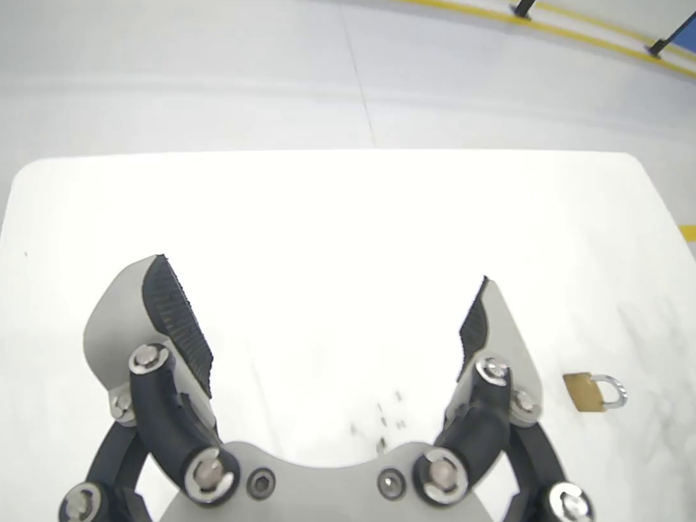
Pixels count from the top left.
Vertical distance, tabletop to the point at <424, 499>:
257 mm.
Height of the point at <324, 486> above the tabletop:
252 mm.
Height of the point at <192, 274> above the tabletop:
0 mm.
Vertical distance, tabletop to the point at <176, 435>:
237 mm.
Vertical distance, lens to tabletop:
320 mm.
